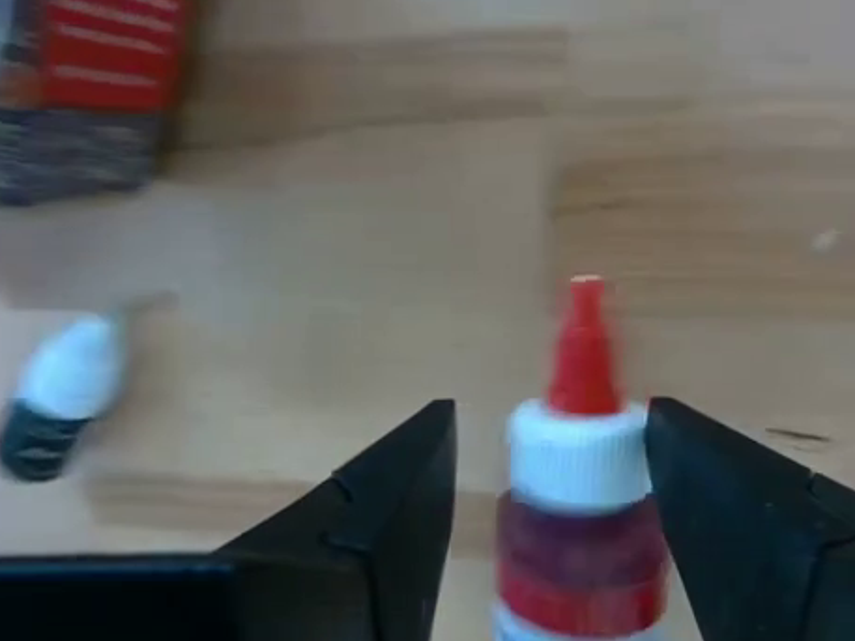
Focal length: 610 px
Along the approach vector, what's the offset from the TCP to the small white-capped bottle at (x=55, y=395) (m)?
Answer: 0.027 m
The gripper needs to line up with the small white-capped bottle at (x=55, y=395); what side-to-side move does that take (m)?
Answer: 0.114 m left
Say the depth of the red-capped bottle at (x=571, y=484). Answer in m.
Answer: 0.104 m
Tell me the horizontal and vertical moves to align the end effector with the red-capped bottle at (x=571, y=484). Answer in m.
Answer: 0.000 m right / 0.006 m down
